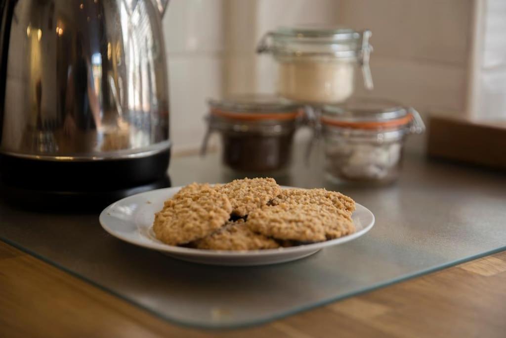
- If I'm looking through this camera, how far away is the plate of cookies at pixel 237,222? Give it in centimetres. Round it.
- About 82 centimetres.
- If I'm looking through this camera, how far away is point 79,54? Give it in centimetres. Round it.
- About 90 centimetres.
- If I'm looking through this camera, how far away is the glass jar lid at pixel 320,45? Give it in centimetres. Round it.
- About 111 centimetres.
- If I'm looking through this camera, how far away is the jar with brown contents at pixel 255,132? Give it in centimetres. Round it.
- About 109 centimetres.
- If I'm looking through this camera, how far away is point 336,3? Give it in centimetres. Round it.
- About 137 centimetres.
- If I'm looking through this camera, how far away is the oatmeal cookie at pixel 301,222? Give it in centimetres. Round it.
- About 79 centimetres.
